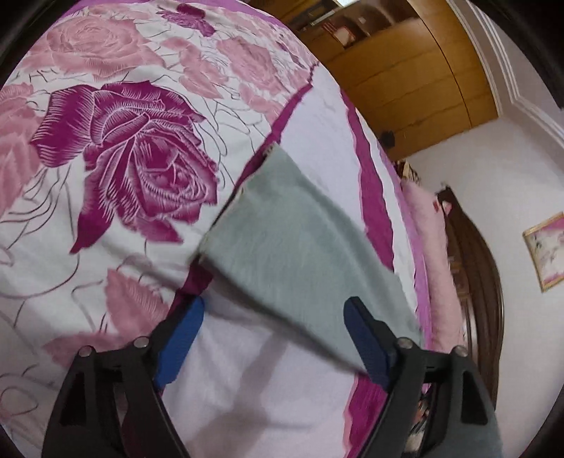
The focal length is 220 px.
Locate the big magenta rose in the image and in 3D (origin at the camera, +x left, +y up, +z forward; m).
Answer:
[141,159], at (0.071, 0.045, 0.095)

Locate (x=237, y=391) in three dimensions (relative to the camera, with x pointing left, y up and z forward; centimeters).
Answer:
(1.9, -8.1, 9.7)

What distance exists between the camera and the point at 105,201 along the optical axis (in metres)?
0.077

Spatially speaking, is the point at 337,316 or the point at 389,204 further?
the point at 389,204

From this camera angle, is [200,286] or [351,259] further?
[351,259]

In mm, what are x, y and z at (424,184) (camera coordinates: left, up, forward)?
(-1792, 676, 2028)

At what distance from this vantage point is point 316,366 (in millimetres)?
149

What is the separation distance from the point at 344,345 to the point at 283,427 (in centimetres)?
9.8

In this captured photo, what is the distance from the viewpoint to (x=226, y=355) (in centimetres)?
10.1

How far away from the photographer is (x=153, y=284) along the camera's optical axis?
0.086 meters

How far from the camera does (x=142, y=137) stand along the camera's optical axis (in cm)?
9.8

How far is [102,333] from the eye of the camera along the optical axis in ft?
0.205

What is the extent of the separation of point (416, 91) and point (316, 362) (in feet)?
9.896

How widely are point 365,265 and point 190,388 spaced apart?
237mm

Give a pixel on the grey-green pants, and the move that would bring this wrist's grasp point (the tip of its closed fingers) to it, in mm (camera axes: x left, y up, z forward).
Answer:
(300, 254), offset (-22, 25, 38)

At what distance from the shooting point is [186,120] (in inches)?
4.93

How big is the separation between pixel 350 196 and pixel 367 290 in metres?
0.152

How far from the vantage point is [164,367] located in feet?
0.204

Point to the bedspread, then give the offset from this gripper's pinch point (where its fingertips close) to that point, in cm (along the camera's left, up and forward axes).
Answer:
[106, 229], offset (7.3, 4.0, -5.6)

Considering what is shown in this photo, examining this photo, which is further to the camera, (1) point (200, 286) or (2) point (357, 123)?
(2) point (357, 123)
